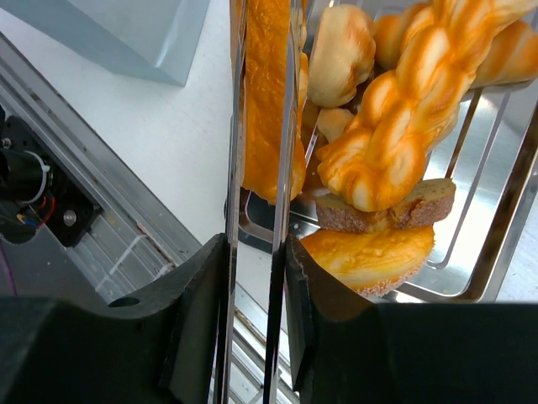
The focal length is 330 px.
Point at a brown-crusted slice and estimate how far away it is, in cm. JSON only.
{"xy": [387, 215], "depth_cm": 24.8}
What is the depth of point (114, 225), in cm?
40.4
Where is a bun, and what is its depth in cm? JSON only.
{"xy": [340, 50], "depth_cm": 25.1}
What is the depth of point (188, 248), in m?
0.38
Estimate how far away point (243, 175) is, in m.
0.16
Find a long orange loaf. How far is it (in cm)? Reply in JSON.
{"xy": [267, 101], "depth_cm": 15.0}
